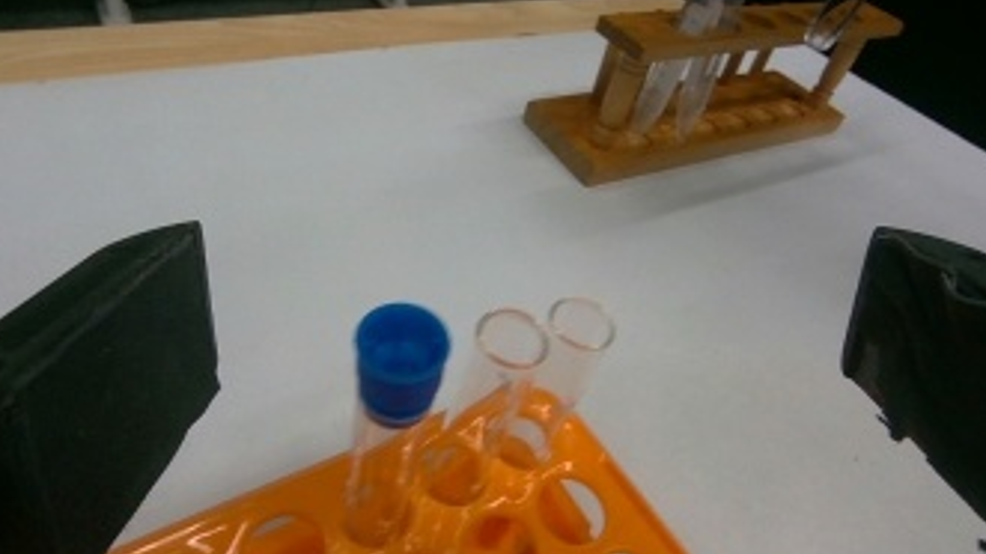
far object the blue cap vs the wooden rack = the wooden rack
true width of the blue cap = 1.4 centimetres
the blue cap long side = 2.1 centimetres
